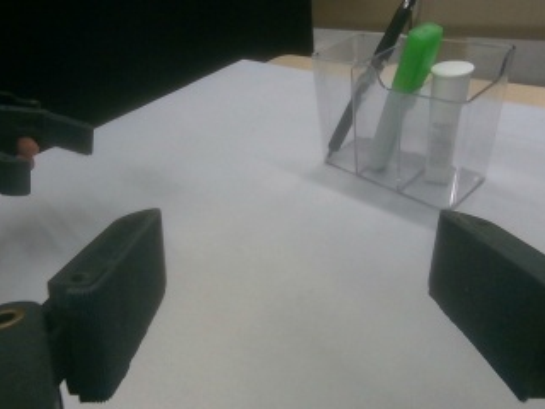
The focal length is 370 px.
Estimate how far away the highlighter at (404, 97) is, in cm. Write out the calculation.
Physical size ≈ 10.7 cm
Endpoints: (381, 168), (429, 23)
Size in the image = sqrt((429 - 381)^2 + (168 - 23)^2) = 153 px
Depth = focal length * physical size / size in the image = 370 * 10.7 / 153 = 25.9 cm
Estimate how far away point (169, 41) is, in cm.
109.5
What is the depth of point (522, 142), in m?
0.33
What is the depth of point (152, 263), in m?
0.08
